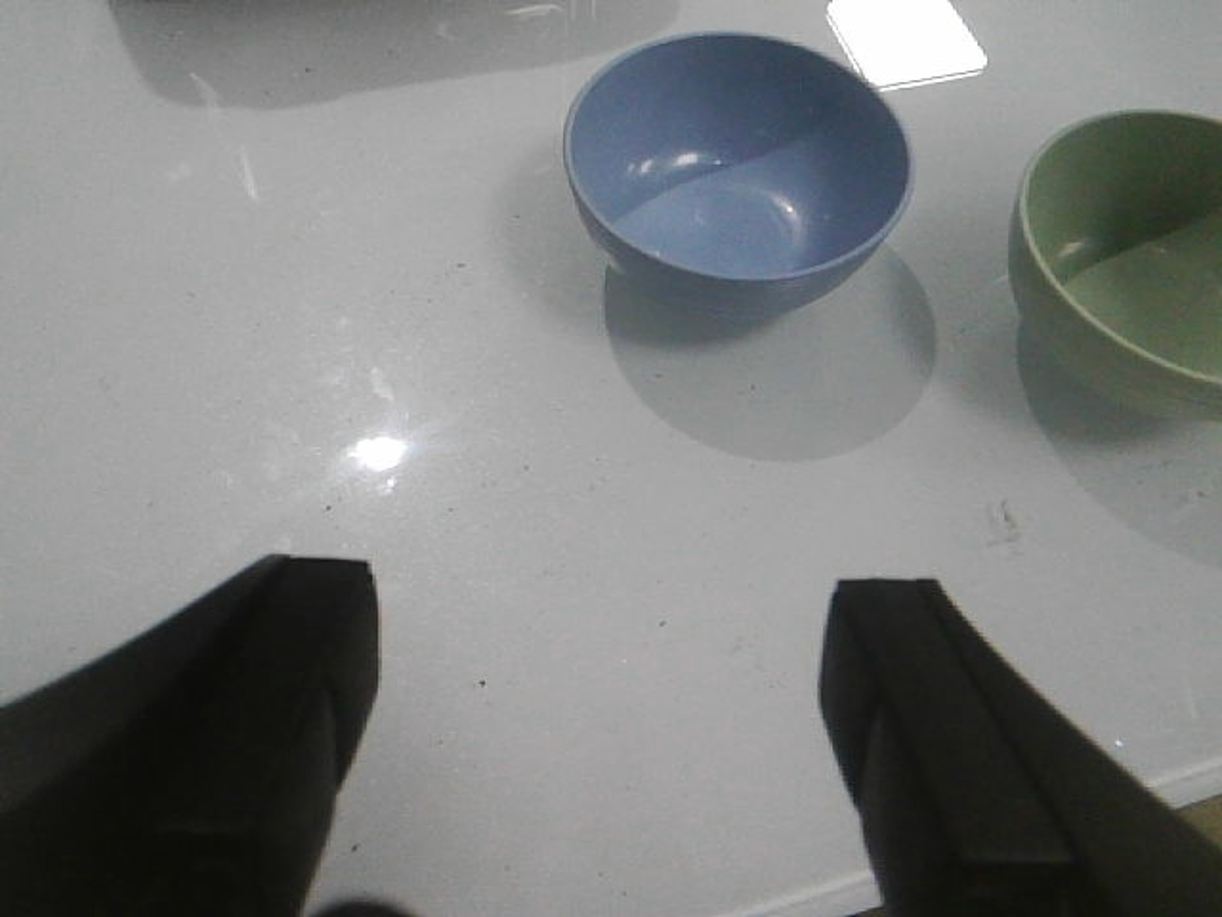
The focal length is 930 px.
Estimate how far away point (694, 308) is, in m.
0.356
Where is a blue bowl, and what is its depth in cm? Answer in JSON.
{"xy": [739, 172], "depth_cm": 42.5}
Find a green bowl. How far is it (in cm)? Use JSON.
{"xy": [1117, 214], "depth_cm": 39.7}
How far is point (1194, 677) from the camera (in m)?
0.315
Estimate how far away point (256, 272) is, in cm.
39.7
